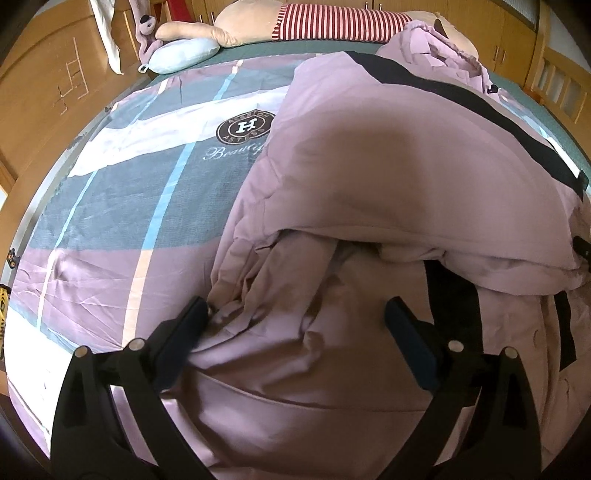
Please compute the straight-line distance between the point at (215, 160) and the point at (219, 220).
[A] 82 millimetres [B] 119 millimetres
A
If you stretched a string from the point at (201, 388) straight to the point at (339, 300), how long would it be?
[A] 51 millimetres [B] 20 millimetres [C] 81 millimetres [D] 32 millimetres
C
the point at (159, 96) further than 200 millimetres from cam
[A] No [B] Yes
B
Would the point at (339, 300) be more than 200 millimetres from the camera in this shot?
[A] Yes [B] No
B
